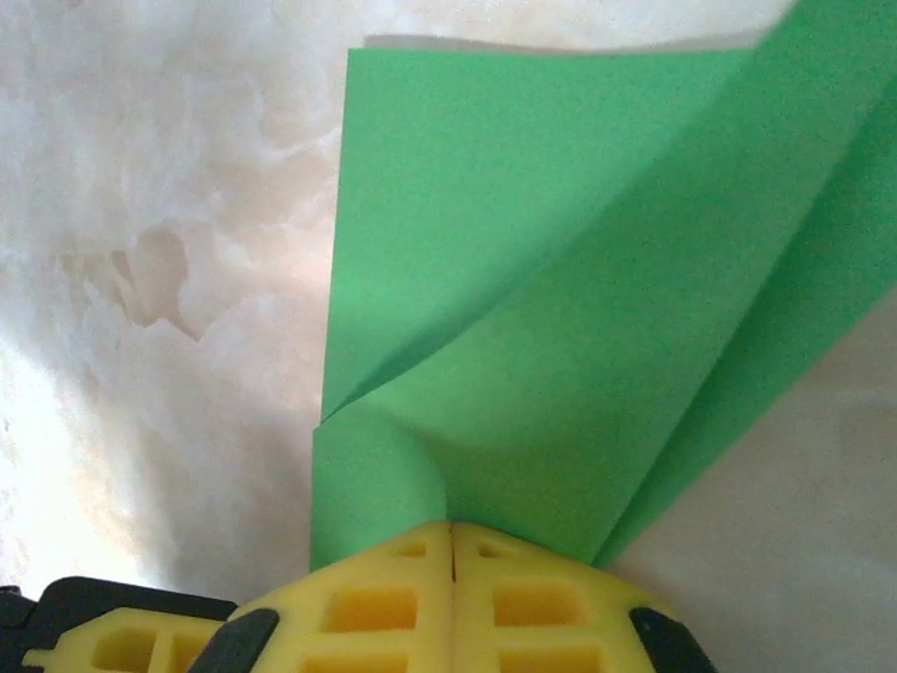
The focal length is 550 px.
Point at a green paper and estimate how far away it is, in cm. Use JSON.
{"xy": [599, 253], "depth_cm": 7.1}
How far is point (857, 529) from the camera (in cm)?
6.0
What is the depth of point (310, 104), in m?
0.10
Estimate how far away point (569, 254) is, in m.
0.07
